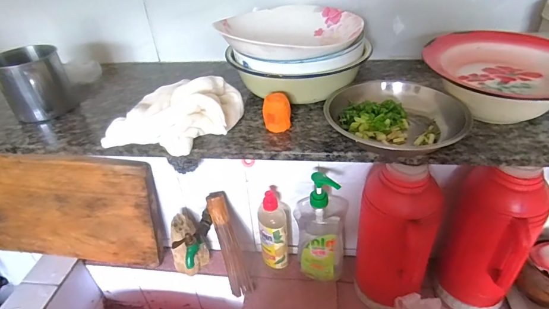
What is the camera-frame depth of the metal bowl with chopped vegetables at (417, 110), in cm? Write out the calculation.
Edges: (325, 117), (472, 118)
True size parallel to the image plane ≈ 18.7 cm
Size in pixels = sqrt((472 - 325)^2 + (118 - 117)^2) = 147 px
Focal length ≈ 350 px
Distance = focal length * true size / size in pixels = 350 * 18.7 / 147 = 44.5 cm
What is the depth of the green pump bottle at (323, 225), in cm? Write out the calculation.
Edges: (322, 172), (312, 278)
True size parallel to the image plane ≈ 22.3 cm
Size in pixels = sqrt((322 - 312)^2 + (278 - 172)^2) = 106 px
Distance = focal length * true size / size in pixels = 350 * 22.3 / 106 = 73.6 cm
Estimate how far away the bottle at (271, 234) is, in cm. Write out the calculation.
Edges: (269, 190), (276, 269)
True size parallel to the image plane ≈ 17.3 cm
Size in pixels = sqrt((276 - 269)^2 + (269 - 190)^2) = 79 px
Distance = focal length * true size / size in pixels = 350 * 17.3 / 79 = 76.6 cm
